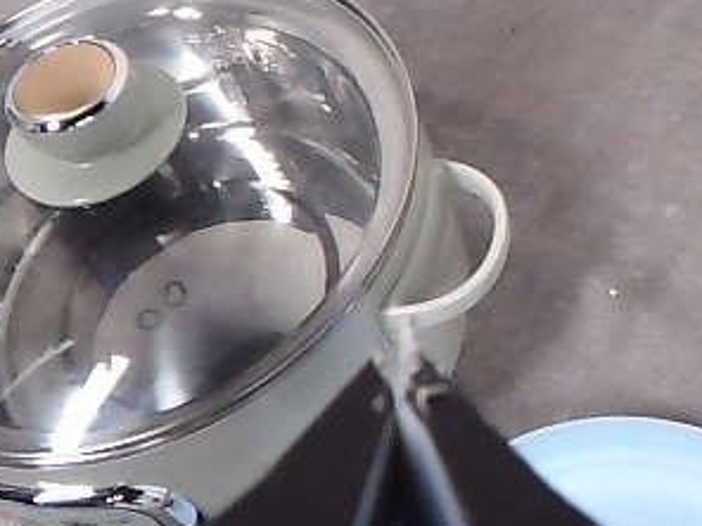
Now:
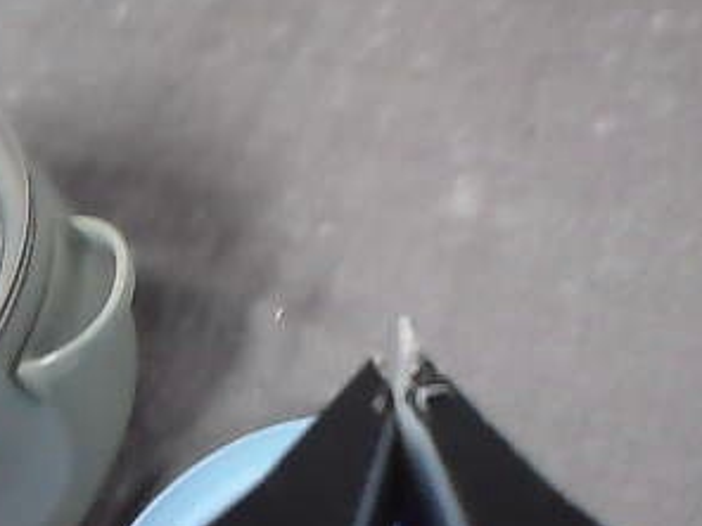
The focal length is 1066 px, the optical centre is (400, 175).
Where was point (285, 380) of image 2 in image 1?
[614, 365]
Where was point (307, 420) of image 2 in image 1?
[635, 416]
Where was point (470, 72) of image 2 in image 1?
out of view
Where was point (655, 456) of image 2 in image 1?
out of view
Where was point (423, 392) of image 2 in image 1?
on the gripper
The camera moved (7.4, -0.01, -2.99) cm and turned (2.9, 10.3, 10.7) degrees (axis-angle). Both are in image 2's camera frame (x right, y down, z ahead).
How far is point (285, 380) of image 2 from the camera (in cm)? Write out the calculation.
Match in image 1: (614, 365)
Lens distortion: small
With the camera's turn undone = (614, 365) rotated by (-2.9, -10.3, -10.7) degrees = (458, 391)
Parallax in x = 458 - 285 = 173 px
Pixels from centre = 458 - 400 = 58 px
Depth = (focal length · move right - pixels from centre · move ahead) / parallax = (1066 · 7.4 - 58 · (-2.99)) / 173 = (7888.4 - (-173.42)) / 173 = 8061.82 / 173 = 46.6 cm
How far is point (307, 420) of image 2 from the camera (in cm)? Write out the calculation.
Match in image 1: (635, 416)
Lens distortion: small
With the camera's turn undone = (635, 416) rotated by (-2.9, -10.3, -10.7) degrees = (487, 436)
Parallax in x = 487 - 307 = 180 px
Pixels from centre = 487 - 400 = 87 px
Depth = (focal length · move right - pixels from centre · move ahead) / parallax = (1066 · 7.4 - 87 · (-2.99)) / 180 = (7888.4 - (-260.13)) / 180 = 8148.53 / 180 = 45.3 cm
